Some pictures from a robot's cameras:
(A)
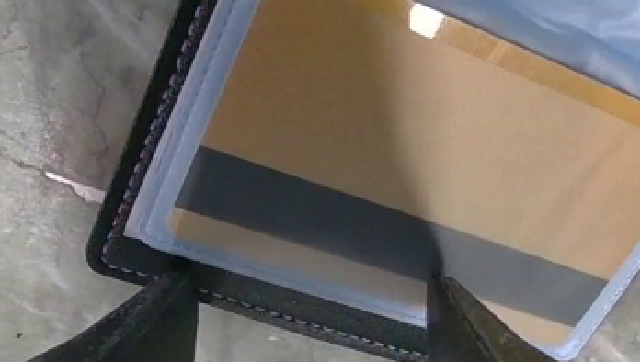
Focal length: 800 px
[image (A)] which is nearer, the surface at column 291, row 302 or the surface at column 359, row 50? the surface at column 359, row 50
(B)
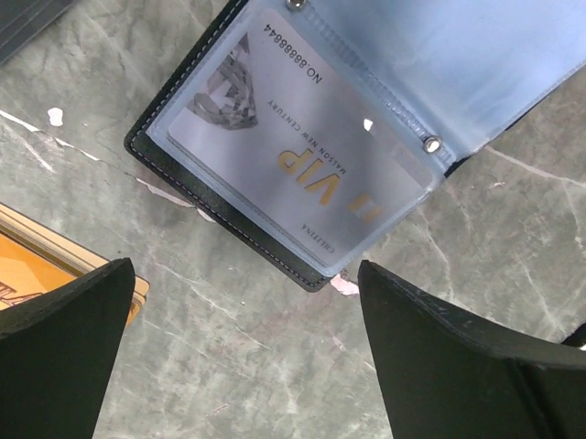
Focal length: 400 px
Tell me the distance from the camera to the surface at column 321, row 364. 206 mm
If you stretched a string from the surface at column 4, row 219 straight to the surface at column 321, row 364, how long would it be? 164 mm
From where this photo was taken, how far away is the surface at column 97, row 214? 161 mm
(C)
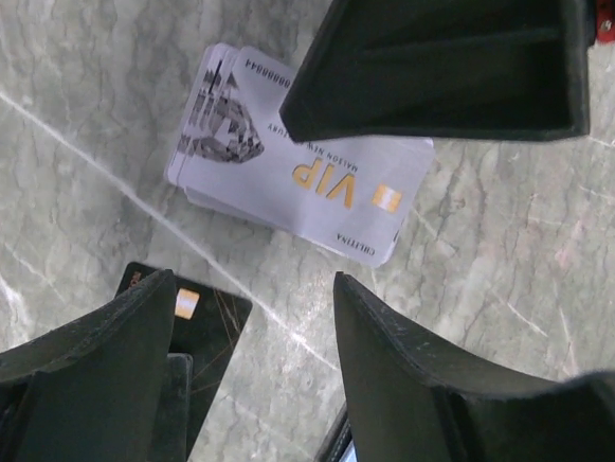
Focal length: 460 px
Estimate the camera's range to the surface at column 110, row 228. 169 mm
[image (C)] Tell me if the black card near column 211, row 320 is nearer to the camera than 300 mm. yep
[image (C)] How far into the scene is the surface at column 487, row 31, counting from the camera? 102 mm
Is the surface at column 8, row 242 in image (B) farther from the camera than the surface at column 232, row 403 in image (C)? nope
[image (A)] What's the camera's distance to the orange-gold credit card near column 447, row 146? 136 mm
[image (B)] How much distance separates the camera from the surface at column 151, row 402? 211 mm
